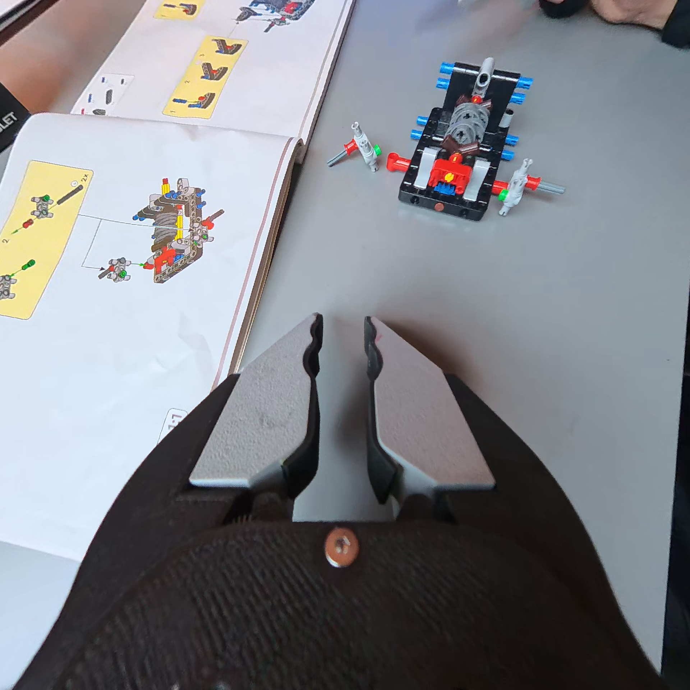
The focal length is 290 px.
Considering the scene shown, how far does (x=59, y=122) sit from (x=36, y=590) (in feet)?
0.93

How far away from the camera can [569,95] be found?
22.2 cm

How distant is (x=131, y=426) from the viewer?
0.15 metres

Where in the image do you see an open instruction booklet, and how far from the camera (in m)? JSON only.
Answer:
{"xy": [149, 231], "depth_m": 0.185}

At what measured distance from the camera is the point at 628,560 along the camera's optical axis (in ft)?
0.42

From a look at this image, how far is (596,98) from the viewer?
221mm

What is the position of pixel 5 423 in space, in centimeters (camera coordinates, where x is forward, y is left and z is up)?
(15.4, 18.0, -4.1)

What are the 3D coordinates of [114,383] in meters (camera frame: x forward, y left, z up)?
(0.158, 0.126, -0.021)

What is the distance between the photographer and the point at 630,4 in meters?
0.23

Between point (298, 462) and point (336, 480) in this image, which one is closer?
point (298, 462)

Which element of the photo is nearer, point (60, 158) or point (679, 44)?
point (60, 158)

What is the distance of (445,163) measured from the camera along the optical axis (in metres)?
0.17

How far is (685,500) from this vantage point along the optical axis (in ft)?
0.52

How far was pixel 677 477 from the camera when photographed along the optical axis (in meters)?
0.16

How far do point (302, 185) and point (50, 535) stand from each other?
0.24m

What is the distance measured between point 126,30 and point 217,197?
0.24m

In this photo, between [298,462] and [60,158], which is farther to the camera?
[60,158]

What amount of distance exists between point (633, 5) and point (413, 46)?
0.17 m
